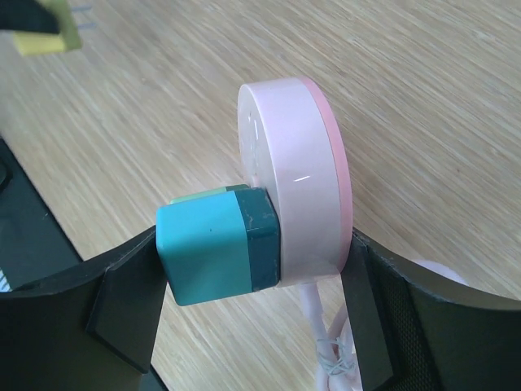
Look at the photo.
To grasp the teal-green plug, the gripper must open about 4.2 cm.
